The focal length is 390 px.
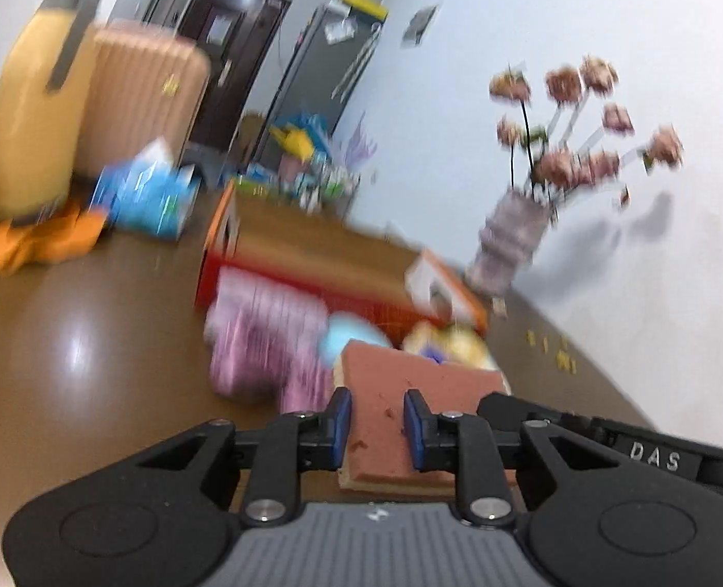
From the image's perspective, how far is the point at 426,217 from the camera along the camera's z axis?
153.0cm

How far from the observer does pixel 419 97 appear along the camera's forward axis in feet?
5.932

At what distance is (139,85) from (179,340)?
0.396 meters

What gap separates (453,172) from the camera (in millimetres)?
1426

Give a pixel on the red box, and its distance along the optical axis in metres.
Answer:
(289, 274), 0.351 metres

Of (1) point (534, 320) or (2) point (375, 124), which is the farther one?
(2) point (375, 124)

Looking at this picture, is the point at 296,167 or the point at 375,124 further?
the point at 296,167

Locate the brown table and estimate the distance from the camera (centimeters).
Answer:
[72,351], 23.3 centimeters

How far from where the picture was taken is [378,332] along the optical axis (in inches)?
15.97

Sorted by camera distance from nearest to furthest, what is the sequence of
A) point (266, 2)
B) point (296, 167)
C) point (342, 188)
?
point (342, 188), point (296, 167), point (266, 2)

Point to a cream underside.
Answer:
(338, 376)

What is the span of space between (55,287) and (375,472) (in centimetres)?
33.3

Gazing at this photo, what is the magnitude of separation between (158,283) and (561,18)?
1.452 metres

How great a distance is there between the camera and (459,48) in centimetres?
154.5

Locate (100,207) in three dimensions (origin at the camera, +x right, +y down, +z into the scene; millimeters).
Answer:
(-329, -110, 395)

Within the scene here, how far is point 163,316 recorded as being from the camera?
0.319 meters

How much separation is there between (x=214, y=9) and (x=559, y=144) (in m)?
4.437

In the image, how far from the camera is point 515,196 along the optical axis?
0.753 meters

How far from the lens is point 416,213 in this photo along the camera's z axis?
1.610 metres

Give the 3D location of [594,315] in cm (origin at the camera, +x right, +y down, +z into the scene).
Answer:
(54.1, 4.8, 78.0)
